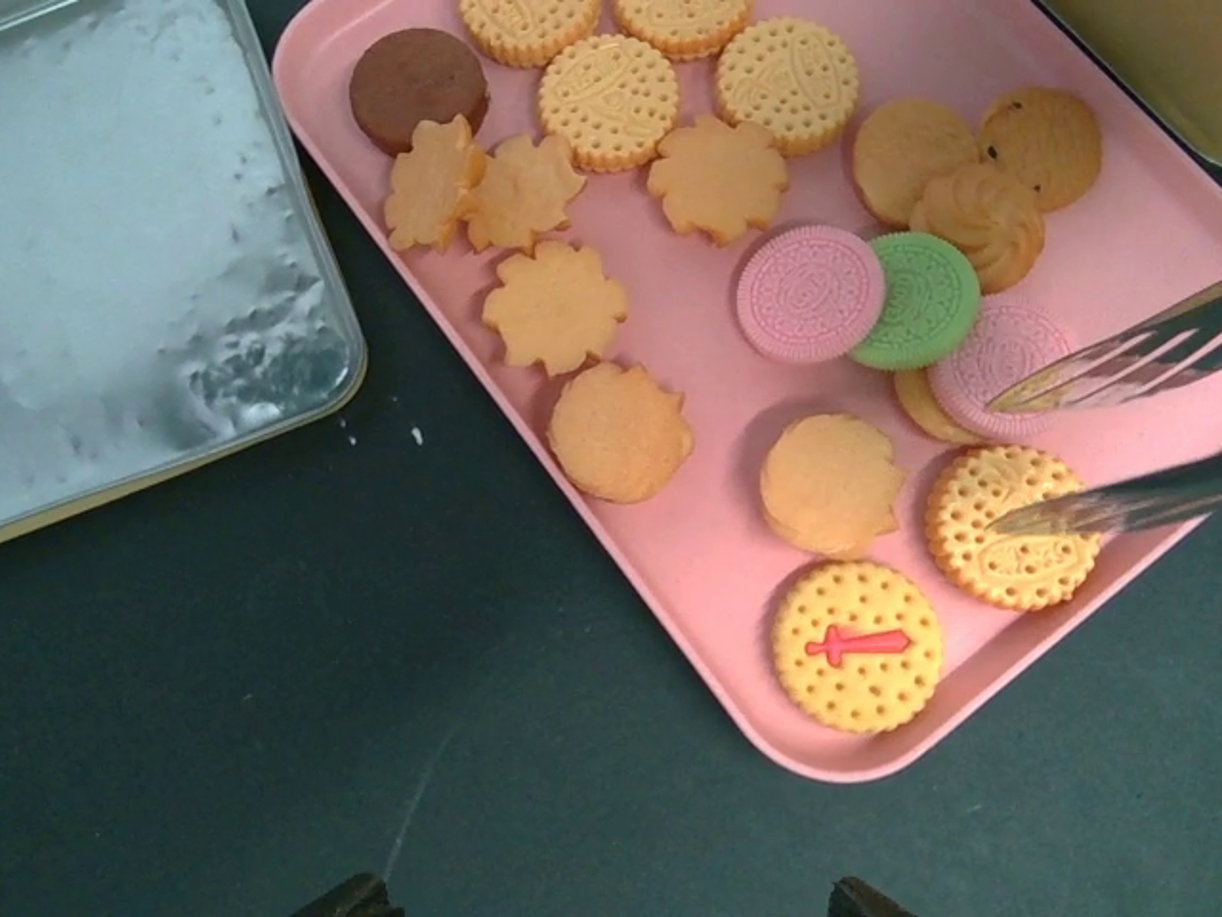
### Suppose a coordinate system puts the orange cookie located at column 552, row 329 at a lower x than the swirl cookie located at column 974, row 209. Toward which image side, left or right, does x increase?
Right.

### For a viewer looking at a mirror reflection of this photo, which item sits on the left-hand side, the orange cookie located at column 552, row 329 or the pink cookie located at column 812, row 291?
The pink cookie.

